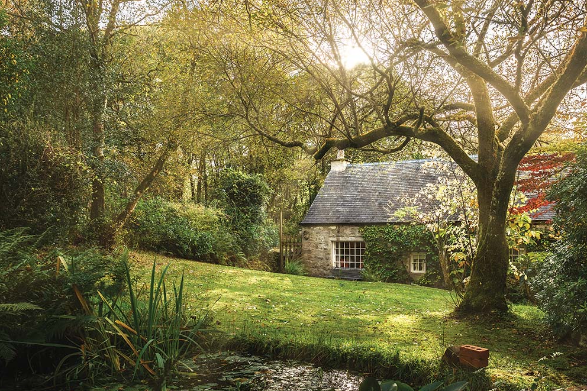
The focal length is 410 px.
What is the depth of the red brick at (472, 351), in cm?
391.2
